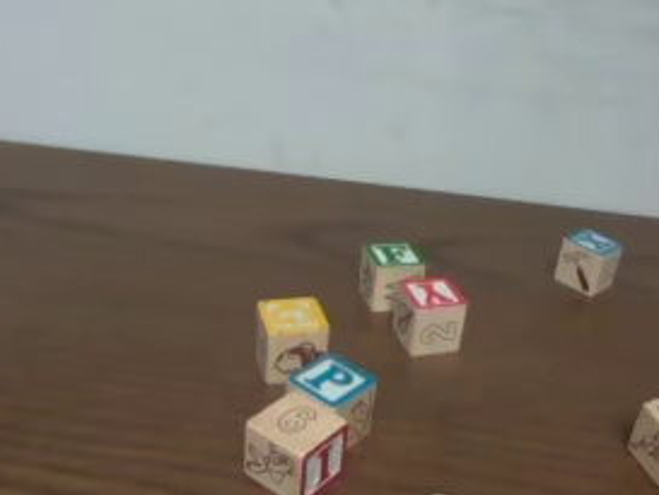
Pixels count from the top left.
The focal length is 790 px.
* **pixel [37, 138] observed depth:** 24.8 in
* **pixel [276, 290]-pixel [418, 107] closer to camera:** pixel [276, 290]
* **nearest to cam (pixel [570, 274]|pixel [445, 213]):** pixel [570, 274]
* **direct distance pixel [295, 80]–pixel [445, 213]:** 5.7 in
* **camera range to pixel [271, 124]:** 24.0 in
